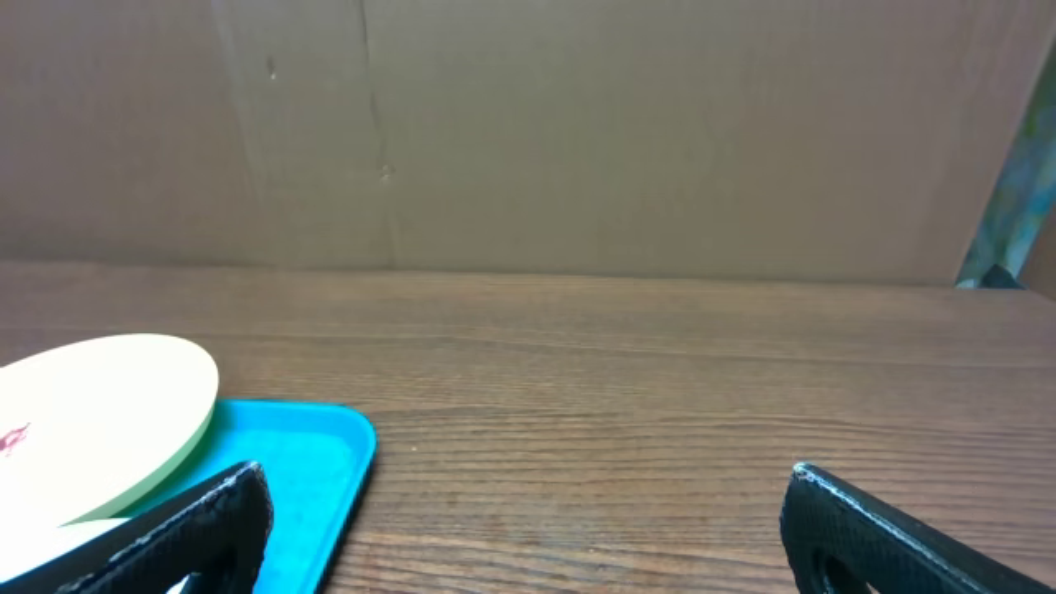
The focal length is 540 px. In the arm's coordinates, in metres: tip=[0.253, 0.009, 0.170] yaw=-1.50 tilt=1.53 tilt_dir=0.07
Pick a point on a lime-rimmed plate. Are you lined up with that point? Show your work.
Lime-rimmed plate: at (99, 411)
Spot straight below the gripper: below the picture
Error right in the picture ≈ -0.300 m
Error up in the picture ≈ 0.230 m
Picture right, in the arm's axes = (cos(yaw), sin(yaw)) = (cos(-1.50), sin(-1.50)) = (0.071, -0.997)
Picture up, in the arm's axes = (-sin(yaw), cos(yaw)) = (0.997, 0.071)
Move = error right * picture right + error up * picture up = -0.300 * (0.071, -0.997) + 0.230 * (0.997, 0.071) = (0.208, 0.315) m
Target = tip + move = (0.253, 0.009) + (0.208, 0.315) = (0.461, 0.324) m
Distance to move = sqrt(0.208^2 + 0.315^2) = 0.377 m
Lined up (within 0.02 m)? 0.377 >= 0.02, so no
